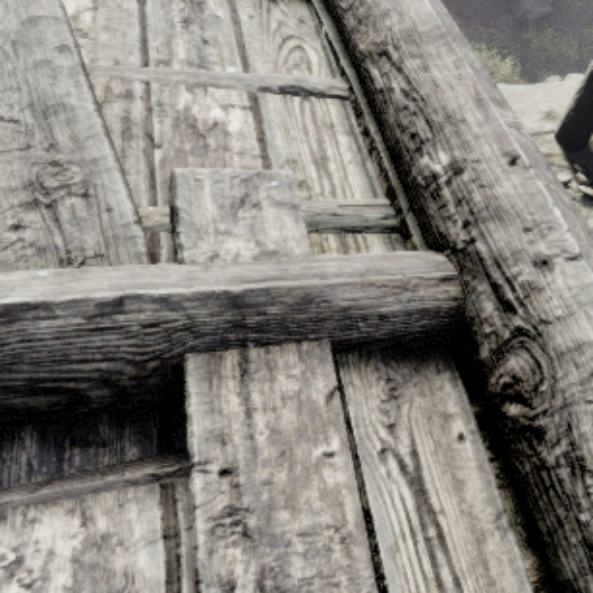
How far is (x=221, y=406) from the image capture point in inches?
67.3

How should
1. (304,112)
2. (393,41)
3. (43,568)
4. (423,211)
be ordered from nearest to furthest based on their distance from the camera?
(43,568) → (423,211) → (393,41) → (304,112)

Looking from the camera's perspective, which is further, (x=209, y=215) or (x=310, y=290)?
(x=209, y=215)

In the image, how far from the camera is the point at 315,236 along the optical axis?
2.27 meters

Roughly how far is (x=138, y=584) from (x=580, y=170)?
700cm

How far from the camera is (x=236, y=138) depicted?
2465 millimetres

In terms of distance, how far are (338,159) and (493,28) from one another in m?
16.6

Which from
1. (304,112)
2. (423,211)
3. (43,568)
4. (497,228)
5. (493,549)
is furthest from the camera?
(304,112)

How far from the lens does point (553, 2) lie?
17.7 m

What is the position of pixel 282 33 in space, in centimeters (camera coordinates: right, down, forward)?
(-7, -130, 294)

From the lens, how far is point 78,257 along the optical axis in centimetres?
195

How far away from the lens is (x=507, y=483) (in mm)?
1893

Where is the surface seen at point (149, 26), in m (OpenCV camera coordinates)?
(-0.65, -1.21, 2.74)

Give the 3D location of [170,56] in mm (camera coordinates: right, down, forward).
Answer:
(-533, -1037, 2657)

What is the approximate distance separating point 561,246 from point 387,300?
559 mm

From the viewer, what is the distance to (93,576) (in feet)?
5.28

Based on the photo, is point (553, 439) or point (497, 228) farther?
point (497, 228)

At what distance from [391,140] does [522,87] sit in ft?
28.3

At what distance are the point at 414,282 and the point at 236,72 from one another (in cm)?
136

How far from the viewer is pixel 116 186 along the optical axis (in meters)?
2.07

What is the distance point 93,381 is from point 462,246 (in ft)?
3.67

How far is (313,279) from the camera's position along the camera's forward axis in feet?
6.13

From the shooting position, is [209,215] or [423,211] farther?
[423,211]
